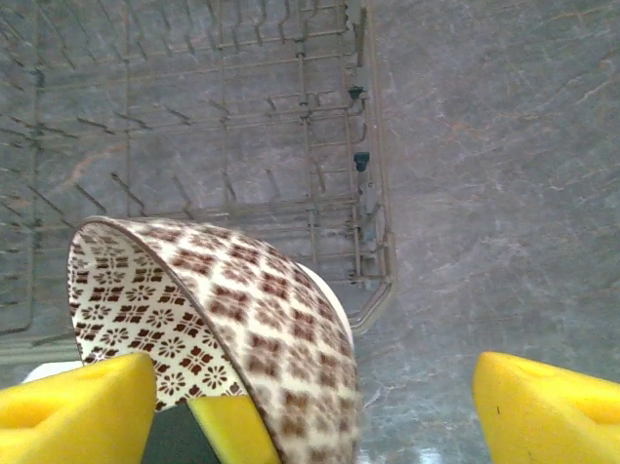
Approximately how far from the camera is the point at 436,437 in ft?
1.263

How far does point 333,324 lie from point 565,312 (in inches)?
15.32

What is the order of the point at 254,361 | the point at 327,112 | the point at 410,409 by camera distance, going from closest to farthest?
the point at 254,361 → the point at 410,409 → the point at 327,112

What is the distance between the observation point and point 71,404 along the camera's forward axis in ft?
0.221

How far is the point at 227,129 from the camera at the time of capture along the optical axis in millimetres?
444

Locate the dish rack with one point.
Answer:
[377,143]

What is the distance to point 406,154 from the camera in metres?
0.422

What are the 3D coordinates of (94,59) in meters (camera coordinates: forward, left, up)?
(0.468, 0.267, 0.213)

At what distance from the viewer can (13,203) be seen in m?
0.456

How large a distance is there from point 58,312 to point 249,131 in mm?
301

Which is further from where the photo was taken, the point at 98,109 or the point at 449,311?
the point at 98,109

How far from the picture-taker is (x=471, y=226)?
1.335 feet

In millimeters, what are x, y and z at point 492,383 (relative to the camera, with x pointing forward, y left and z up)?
(85, -41, -34)

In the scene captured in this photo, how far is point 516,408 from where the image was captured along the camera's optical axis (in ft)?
0.247

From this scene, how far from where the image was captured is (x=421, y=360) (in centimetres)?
39.5

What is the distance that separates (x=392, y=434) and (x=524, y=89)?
1.313 feet

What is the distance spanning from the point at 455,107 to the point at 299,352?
0.415 meters

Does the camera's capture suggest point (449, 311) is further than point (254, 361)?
Yes
